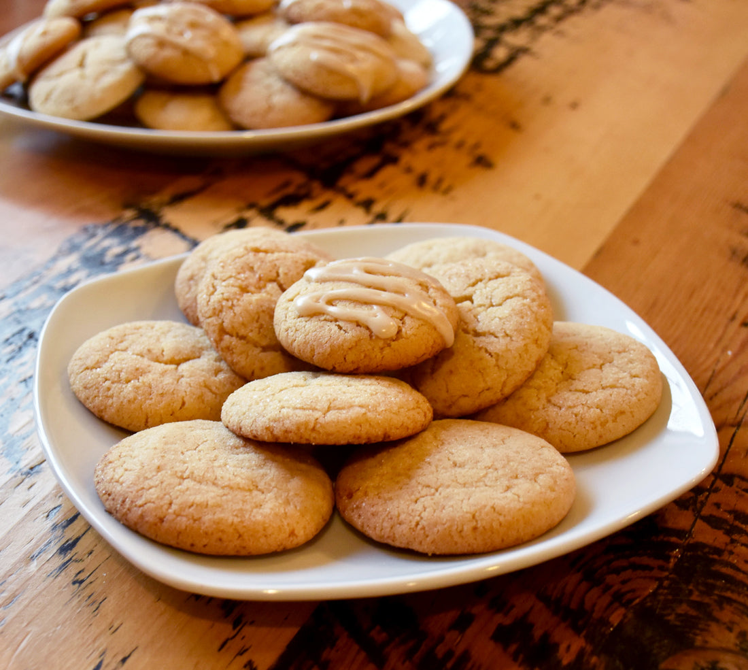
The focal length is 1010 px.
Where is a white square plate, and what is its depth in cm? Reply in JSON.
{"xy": [343, 548], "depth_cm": 29.1}
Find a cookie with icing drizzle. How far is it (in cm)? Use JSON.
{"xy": [365, 315], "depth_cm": 31.0}
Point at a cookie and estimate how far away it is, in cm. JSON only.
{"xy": [213, 490], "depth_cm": 28.7}
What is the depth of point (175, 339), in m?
0.34
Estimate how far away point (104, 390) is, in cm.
32.2
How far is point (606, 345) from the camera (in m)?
0.34
